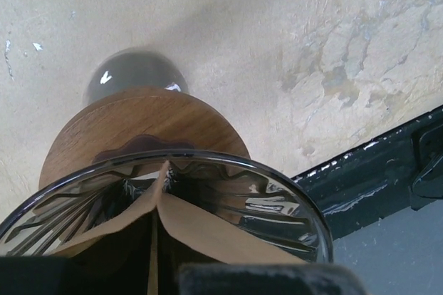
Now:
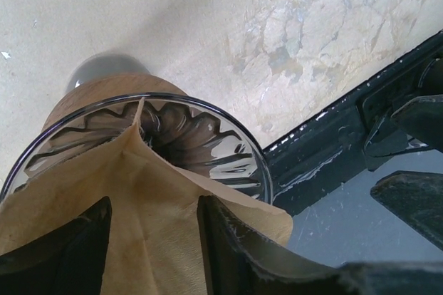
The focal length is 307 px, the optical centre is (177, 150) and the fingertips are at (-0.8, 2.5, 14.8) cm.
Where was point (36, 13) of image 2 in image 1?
[75, 4]
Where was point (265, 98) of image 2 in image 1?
[312, 120]
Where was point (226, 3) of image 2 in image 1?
[287, 12]
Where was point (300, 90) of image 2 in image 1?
[352, 115]
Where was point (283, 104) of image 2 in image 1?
[331, 128]
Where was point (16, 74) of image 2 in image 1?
[46, 68]
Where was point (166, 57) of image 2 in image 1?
[210, 65]
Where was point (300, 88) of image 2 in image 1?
[352, 113]
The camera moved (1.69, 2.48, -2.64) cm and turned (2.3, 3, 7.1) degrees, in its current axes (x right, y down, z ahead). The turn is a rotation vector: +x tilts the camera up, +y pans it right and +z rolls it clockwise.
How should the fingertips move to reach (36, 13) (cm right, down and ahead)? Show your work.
Same point in image 1: (75, 4)
Lens distortion: small
With the camera's turn undone = (75, 4) rotated by (-2.3, -3, -7.1) degrees = (42, 31)
Shift in y = 31 − 13 = 18 px
Pixels from centre = 31 − 150 = -119 px
Depth = (focal length × move down − pixels from centre × move ahead) ÷ shift = (307 × 2.48 − (-119) × (-2.64)) ÷ 18 = (761.36 − 314.16) ÷ 18 = 447.2 ÷ 18 = 24.8 cm
Right of the camera = (x − centre x) × depth ÷ focal length = (36 − 177) × 24.8 ÷ 307 = -11.4 cm
Down from the camera = (y − centre y) × depth ÷ focal length = (13 − 150) × 24.8 ÷ 307 = -11.1 cm
From the fingertips = (right, down, depth) − fingertips = (-11.4, -11.1, 24.8) − (-0.8, 2.5, 14.8) = (-10.6, -13.6, 10.0) cm
Between the fingers? no
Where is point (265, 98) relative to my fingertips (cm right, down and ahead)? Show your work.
Same point in image 1: (312, 120)
Lens distortion: small
With the camera's turn undone = (312, 120) rotated by (-2.3, -3, -7.1) degrees = (289, 118)
Shift in x = 289 − 265 = 24 px
Pixels from centre = 289 − 177 = 112 px
Depth = (focal length × move right − pixels from centre × move ahead) ÷ shift = (307 × 1.69 − 112 × (-2.64)) ÷ 24 = (518.83 − (-295.68)) ÷ 24 = 814.51 ÷ 24 = 33.9 cm
Right of the camera = (x − centre x) × depth ÷ focal length = (265 − 177) × 33.9 ÷ 307 = 9.7 cm
Down from the camera = (y − centre y) × depth ÷ focal length = (98 − 150) × 33.9 ÷ 307 = -5.7 cm
From the fingertips = (right, down, depth) − fingertips = (9.7, -5.7, 33.9) − (-0.8, 2.5, 14.8) = (10.5, -8.2, 19.1) cm
Between the fingers? no
